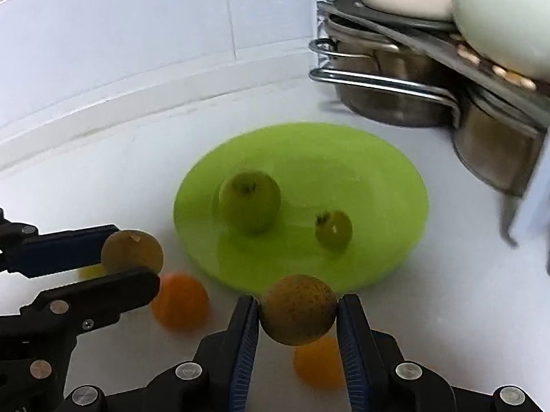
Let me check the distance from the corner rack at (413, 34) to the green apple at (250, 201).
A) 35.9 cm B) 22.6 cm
B
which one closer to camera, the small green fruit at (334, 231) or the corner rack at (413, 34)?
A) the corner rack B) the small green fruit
B
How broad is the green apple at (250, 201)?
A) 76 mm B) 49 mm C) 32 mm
B
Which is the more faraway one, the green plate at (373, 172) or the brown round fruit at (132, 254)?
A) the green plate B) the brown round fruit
A
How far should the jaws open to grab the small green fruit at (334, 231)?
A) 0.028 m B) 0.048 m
A
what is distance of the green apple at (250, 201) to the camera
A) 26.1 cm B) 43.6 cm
A
